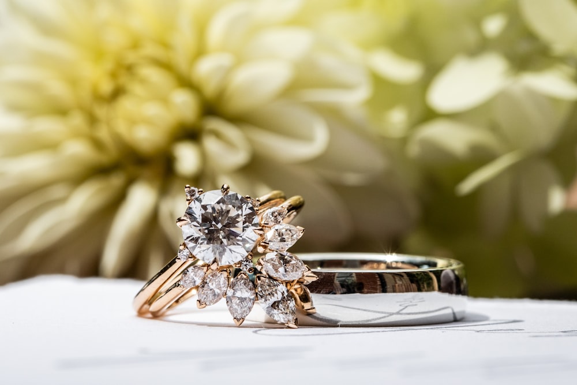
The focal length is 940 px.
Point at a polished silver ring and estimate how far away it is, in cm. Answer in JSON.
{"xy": [384, 290], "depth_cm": 10.3}
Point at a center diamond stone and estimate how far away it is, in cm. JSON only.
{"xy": [220, 227], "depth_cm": 10.3}
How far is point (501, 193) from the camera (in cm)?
12.7
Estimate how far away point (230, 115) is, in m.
0.13
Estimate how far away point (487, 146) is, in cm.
12.6
